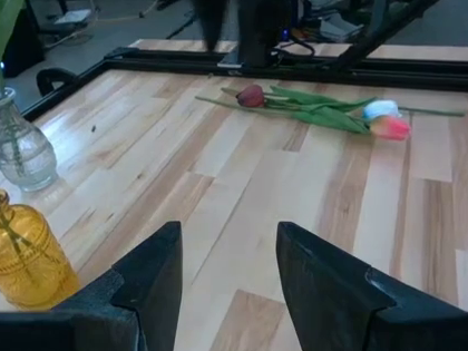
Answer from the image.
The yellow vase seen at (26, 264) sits 25.1 cm from the gripper's fingertips.
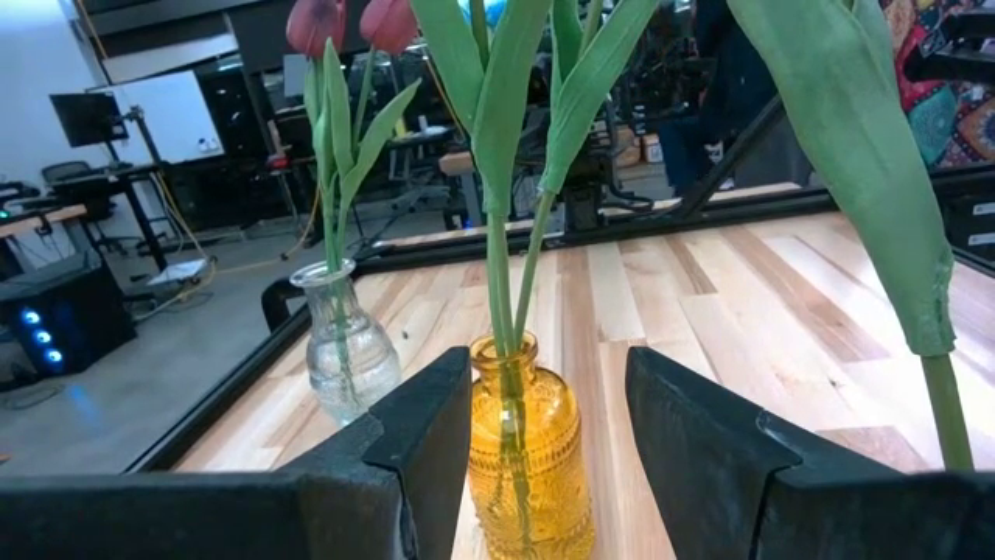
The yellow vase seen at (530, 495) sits 15.3 cm from the gripper's fingertips.
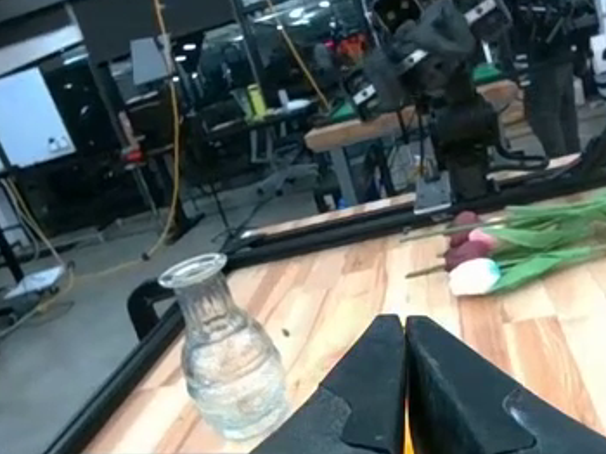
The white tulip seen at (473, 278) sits 42.6 cm from the gripper's fingertips.
